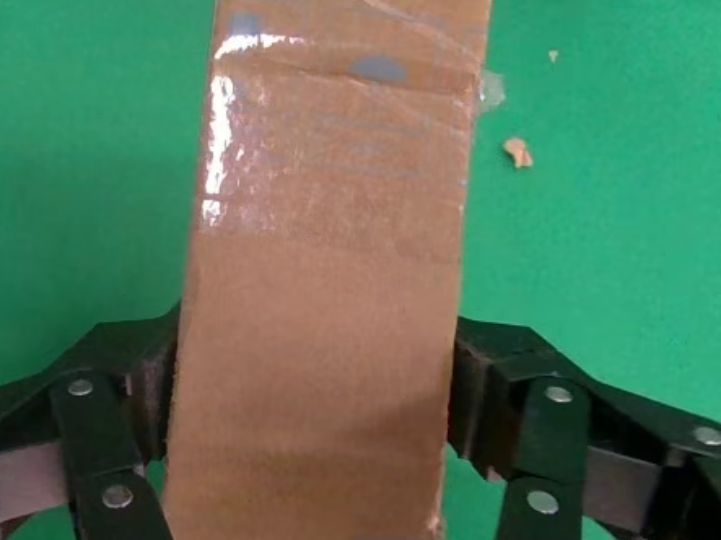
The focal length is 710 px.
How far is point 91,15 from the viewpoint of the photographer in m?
0.378

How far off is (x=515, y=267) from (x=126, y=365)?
11.76 inches

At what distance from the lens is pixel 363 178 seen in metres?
0.128

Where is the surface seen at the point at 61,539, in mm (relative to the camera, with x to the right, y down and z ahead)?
(-146, 132, 328)

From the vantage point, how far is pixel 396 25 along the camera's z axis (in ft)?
0.419

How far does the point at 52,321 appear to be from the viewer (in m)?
0.364

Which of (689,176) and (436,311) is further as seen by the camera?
(689,176)

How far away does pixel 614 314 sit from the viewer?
1.291 feet

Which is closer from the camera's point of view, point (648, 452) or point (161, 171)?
point (648, 452)

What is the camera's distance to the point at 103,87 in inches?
14.80

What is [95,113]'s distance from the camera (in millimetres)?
375

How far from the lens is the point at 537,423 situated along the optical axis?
0.363 feet

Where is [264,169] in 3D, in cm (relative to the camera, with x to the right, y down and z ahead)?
(-1.7, -1.8, 12.5)

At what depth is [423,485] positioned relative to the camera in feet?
0.429

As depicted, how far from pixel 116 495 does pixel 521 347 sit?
0.079 meters

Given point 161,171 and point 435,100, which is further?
point 161,171

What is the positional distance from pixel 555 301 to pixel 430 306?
0.905 ft

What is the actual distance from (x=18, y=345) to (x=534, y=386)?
1.052 ft

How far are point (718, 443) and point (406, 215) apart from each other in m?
0.059

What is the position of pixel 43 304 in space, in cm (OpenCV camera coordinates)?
(-17.1, 1.9, 36.5)
